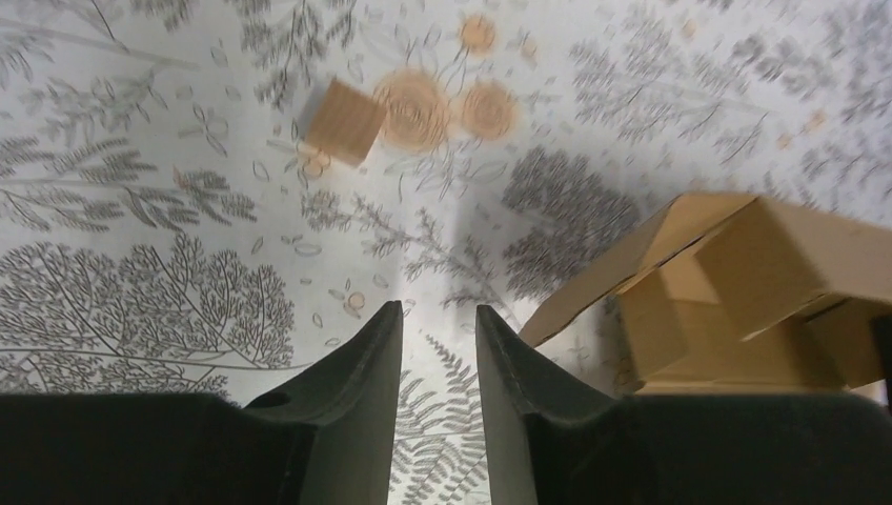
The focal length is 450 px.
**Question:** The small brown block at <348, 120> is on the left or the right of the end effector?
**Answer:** left

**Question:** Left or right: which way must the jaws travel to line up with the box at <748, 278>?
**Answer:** right

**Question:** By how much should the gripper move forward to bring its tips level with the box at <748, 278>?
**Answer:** 30 mm

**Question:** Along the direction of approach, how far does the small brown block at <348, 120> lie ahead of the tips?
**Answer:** 77 mm

